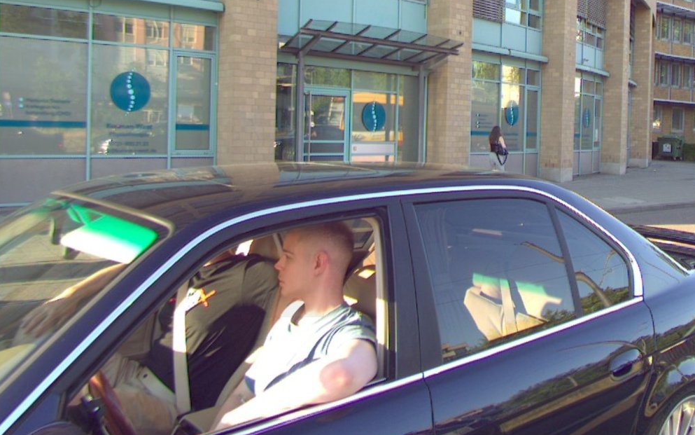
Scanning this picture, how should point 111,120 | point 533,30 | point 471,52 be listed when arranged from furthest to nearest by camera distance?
point 533,30, point 471,52, point 111,120

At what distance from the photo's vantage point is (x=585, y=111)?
75.6 feet

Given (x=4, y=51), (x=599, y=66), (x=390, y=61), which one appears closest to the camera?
(x=4, y=51)

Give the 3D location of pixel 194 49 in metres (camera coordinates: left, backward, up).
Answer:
(2.86, -13.27, 3.06)

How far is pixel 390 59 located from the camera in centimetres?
1554

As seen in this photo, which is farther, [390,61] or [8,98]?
[390,61]

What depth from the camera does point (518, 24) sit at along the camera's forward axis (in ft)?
62.6

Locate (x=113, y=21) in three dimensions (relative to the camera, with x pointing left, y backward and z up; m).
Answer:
(4.58, -13.96, 3.73)

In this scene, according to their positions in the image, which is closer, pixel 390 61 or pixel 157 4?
pixel 157 4

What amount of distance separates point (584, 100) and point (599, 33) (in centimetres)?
253

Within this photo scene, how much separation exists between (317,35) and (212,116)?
2518mm

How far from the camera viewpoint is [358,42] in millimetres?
15059

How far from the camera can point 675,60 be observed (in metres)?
47.9

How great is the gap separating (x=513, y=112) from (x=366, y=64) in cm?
588

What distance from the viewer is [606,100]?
24415mm

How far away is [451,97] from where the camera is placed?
53.3 ft

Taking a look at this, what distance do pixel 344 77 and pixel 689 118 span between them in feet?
135

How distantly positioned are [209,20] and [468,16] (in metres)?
6.43

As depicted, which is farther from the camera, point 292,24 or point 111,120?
point 292,24

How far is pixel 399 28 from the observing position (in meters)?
14.0

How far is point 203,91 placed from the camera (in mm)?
13447

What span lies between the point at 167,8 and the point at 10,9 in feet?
8.79

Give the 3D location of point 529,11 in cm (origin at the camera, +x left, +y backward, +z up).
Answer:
(-541, -1972, 587)
